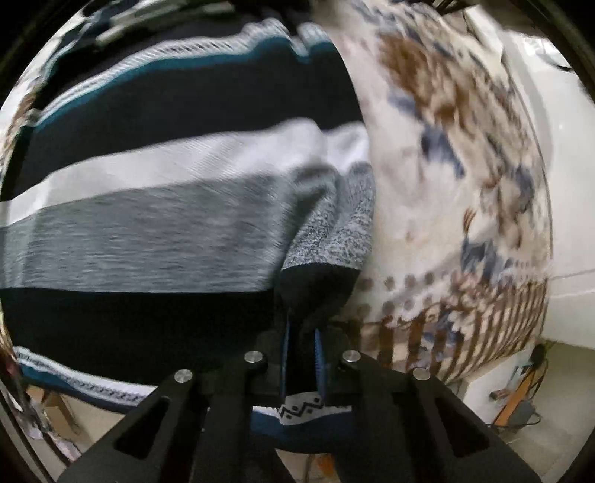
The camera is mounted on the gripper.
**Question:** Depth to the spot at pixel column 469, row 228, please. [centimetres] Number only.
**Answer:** 18.0

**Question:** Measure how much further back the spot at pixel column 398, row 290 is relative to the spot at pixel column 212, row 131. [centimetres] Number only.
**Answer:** 3.4

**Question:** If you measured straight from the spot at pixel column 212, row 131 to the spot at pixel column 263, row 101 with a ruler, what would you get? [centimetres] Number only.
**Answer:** 4.3

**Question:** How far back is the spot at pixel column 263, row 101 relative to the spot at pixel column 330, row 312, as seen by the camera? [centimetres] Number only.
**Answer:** 2.2

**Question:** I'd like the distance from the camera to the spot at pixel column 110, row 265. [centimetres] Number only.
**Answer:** 12.5

